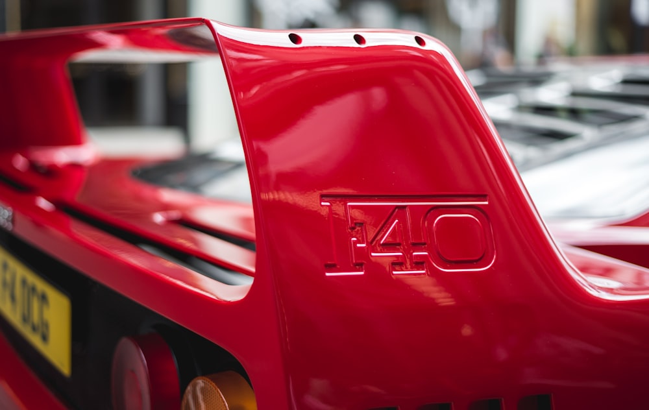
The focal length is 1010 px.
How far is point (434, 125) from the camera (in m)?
1.115
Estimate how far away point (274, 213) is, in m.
1.060
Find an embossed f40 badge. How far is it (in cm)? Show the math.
Position in the image: (409, 234)
Endpoints: (331, 234), (492, 234)
Size in pixels = 492 − 331 = 161 px
True size ≈ 17.5 cm
Depth = focal length × true size / size in pixels = 1010 × 17.5 / 161 = 109.8 cm
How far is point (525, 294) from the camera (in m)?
1.109
